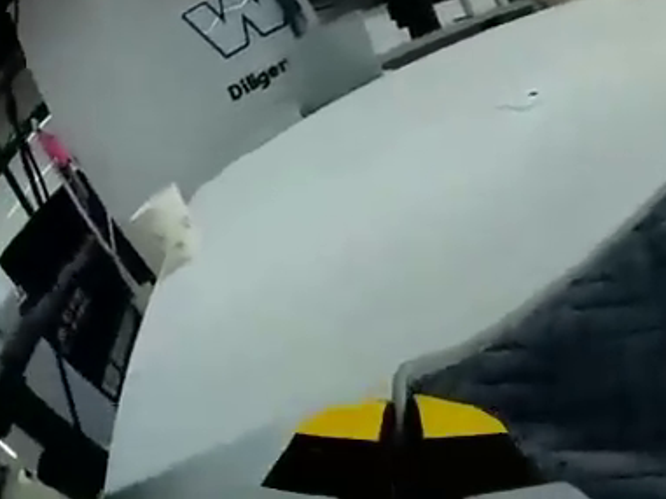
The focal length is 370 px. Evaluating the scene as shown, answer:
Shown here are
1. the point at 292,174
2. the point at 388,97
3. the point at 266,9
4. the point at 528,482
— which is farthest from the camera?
the point at 266,9

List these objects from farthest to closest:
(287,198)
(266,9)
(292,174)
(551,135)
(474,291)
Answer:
(266,9) → (292,174) → (287,198) → (551,135) → (474,291)

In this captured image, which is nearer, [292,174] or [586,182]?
[586,182]

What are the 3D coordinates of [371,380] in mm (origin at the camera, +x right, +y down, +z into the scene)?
(16, 59, 160)

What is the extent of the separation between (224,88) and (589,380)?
8.437 feet

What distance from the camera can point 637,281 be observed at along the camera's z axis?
0.112 metres

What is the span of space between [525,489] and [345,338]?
137 millimetres

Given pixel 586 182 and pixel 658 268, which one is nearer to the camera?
pixel 658 268

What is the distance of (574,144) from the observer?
21.6 centimetres

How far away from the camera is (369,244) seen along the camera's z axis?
0.252 metres

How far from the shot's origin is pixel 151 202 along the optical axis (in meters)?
0.424

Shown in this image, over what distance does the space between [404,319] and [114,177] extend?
2764 millimetres

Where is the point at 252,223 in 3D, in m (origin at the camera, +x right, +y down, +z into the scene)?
(-0.093, -0.029, 0.418)

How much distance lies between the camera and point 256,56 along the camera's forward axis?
2.208 m

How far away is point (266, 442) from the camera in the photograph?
161mm

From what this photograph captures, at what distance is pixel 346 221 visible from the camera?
0.297 metres

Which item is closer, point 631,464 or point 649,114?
point 631,464

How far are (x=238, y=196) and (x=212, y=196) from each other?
0.143m

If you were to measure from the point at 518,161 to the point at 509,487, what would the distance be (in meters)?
0.231

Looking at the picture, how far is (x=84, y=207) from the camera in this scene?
7.233ft

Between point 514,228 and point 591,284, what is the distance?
0.215 feet

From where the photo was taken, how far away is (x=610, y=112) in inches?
8.72

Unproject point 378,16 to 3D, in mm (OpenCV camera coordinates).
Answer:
(229, -1438, 1958)
